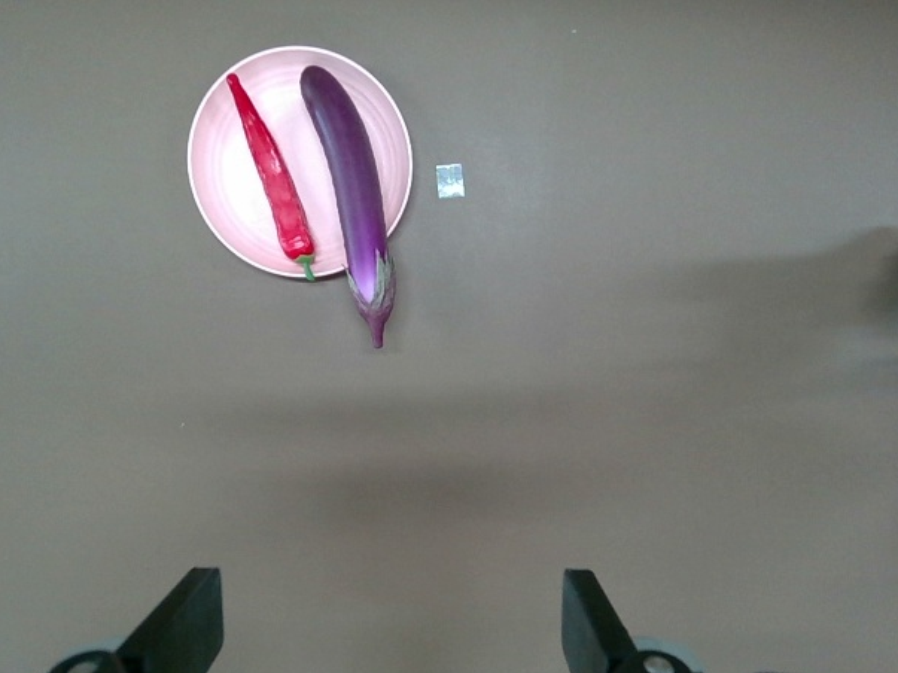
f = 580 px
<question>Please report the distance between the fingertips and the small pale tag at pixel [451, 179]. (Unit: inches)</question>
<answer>The small pale tag at pixel [451, 179] is 17.3 inches away.</answer>
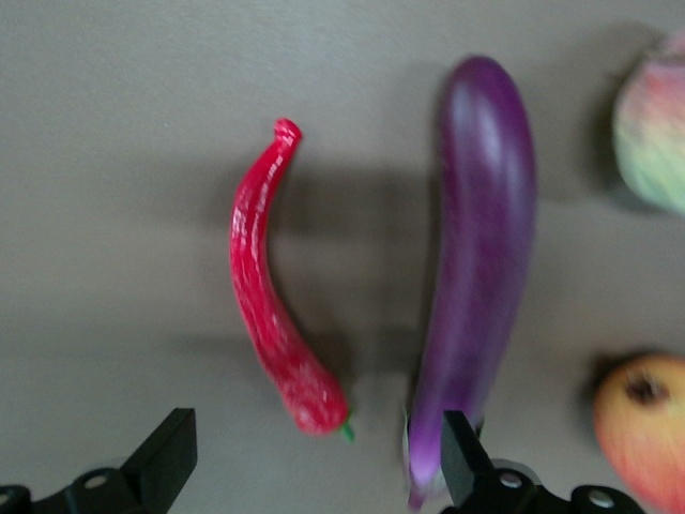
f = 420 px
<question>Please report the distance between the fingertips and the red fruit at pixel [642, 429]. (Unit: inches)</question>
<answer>The red fruit at pixel [642, 429] is 6.8 inches away.</answer>
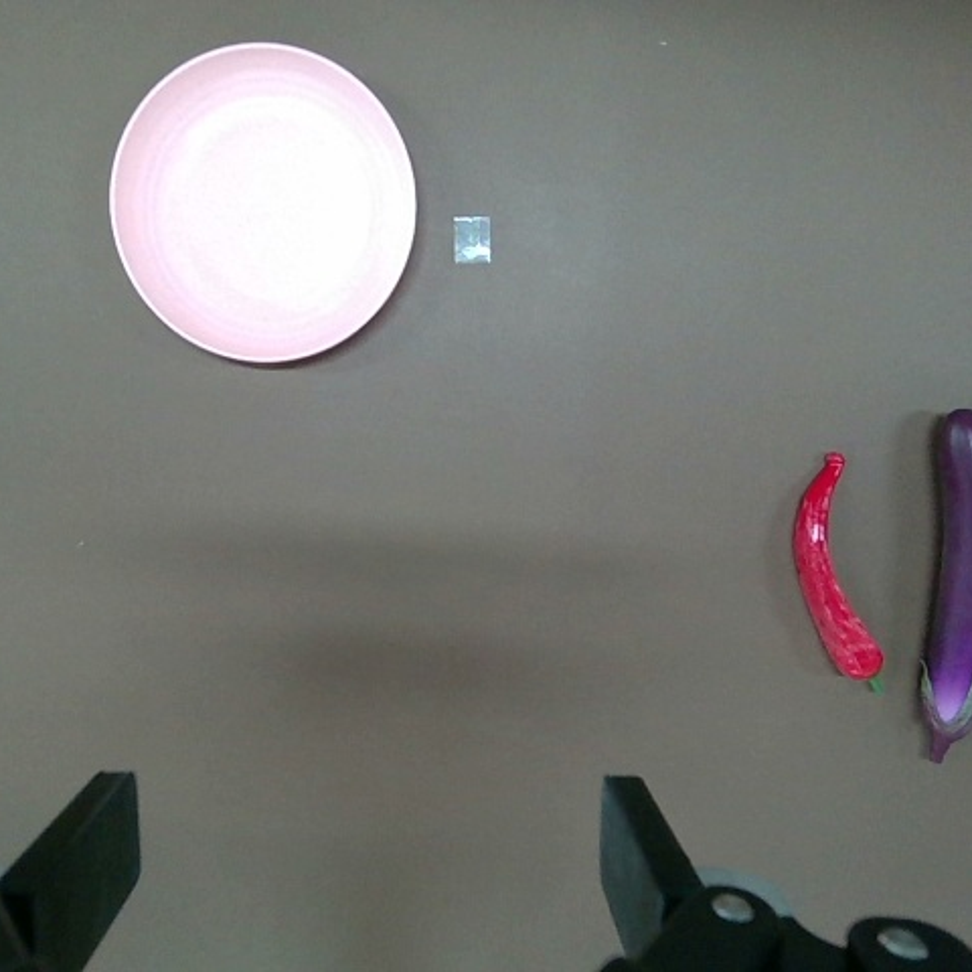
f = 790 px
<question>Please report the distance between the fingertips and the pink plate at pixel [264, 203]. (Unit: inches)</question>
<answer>The pink plate is 17.6 inches away.</answer>
